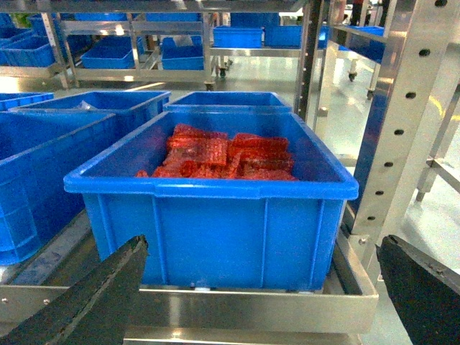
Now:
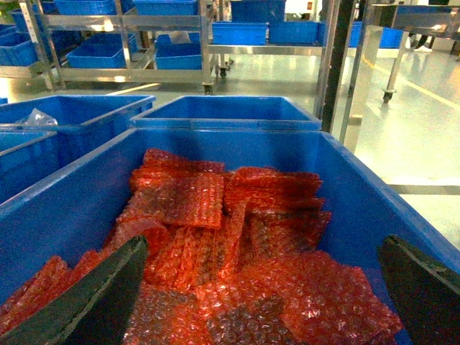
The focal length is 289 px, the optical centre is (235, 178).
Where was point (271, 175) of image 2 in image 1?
[257, 138]
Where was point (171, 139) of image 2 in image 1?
[191, 118]
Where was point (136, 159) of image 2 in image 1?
[169, 130]
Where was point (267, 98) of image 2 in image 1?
[259, 94]
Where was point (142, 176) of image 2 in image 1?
[174, 140]
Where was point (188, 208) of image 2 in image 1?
[206, 155]
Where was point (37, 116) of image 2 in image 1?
[86, 106]
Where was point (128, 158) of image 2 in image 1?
[165, 129]
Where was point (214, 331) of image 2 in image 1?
hidden
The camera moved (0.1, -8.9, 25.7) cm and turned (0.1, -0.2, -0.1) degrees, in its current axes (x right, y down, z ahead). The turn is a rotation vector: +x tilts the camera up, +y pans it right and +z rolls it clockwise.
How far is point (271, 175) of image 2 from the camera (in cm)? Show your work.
In image 1: (257, 138)
Lens distortion: small
Corrected for the turn = (257, 138) rotated by (-0.1, 0.2, 0.1) degrees = (258, 139)
Shift in y = 139 - 175 = -36 px
Pixels from centre = 139 - 178 = -39 px
Depth = (focal length · move down - pixels from centre · move ahead) / shift = (289 · (-8.9) - (-39) · 25.7) / (-36) = (-2572.1 - (-1002.3)) / (-36) = -1569.8 / (-36) = 43.6 cm
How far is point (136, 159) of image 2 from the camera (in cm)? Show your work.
In image 1: (169, 130)
Lens distortion: small
Corrected for the turn = (169, 130) rotated by (-0.1, 0.2, 0.1) degrees = (170, 130)
Shift in x = 170 - 136 = 34 px
Pixels from centre = 170 - 235 = -65 px
Depth = (focal length · move right - pixels from centre · move ahead) / shift = (289 · 0.1 - (-65) · 25.7) / 34 = (28.9 - (-1670.5)) / 34 = 1699.4 / 34 = 50.0 cm
